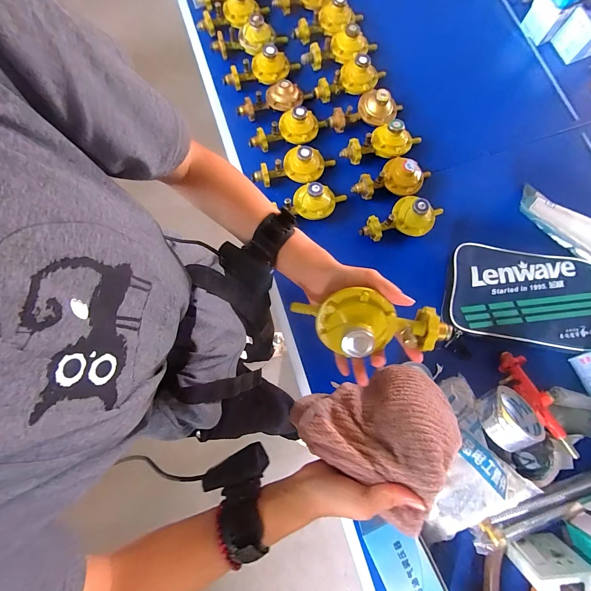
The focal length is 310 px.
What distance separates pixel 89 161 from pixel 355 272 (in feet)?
0.801

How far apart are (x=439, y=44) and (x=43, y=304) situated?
1258 mm

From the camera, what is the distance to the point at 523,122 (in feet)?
2.591

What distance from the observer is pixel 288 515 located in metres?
0.286

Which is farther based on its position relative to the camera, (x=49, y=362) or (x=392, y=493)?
(x=392, y=493)

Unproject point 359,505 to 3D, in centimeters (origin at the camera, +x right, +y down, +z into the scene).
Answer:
(5.8, 19.0, 26.8)

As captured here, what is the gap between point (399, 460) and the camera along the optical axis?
276 mm

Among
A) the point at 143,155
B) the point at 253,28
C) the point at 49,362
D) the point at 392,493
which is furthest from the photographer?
the point at 253,28

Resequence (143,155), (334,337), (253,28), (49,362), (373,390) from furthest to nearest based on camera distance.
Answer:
(253,28) > (373,390) > (334,337) > (143,155) > (49,362)

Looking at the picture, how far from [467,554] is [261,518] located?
0.452 m

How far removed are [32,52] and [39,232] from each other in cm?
8.7

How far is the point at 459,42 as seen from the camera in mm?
907

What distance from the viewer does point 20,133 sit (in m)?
0.168

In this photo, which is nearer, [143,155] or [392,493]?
[143,155]

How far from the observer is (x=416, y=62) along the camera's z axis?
3.369 feet

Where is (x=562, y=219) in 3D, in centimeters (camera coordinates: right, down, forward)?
(49.7, -14.0, 56.6)

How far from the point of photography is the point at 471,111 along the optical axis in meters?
0.915

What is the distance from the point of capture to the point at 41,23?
16.2 cm

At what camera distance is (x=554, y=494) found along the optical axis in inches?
18.52

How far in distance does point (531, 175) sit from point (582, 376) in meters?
0.482

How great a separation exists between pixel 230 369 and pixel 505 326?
1.594 feet

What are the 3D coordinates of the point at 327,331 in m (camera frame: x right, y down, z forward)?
(0.034, 0.039, 0.326)

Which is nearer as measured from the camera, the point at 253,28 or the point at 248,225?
the point at 248,225
